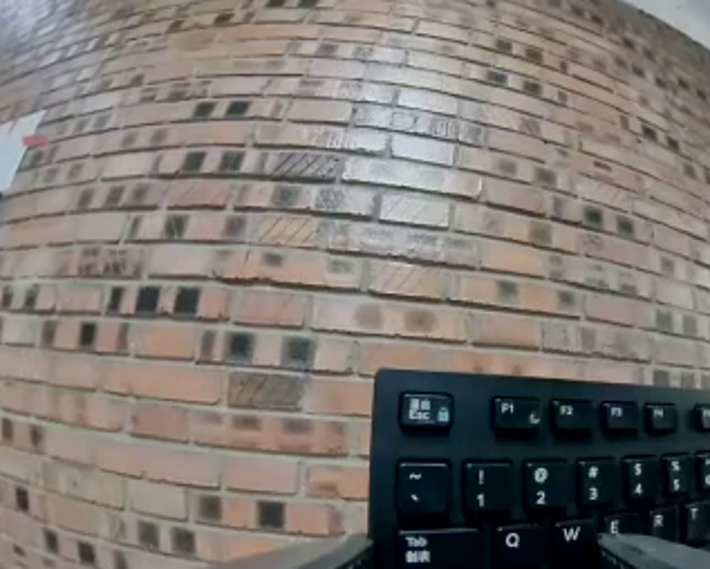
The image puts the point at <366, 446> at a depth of 455 mm.
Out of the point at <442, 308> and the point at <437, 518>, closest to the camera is the point at <437, 518>.
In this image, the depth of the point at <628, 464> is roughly 65 mm.
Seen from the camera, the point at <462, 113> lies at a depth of 625 mm.
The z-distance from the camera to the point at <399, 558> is 66 mm.
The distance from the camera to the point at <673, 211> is 533 mm.
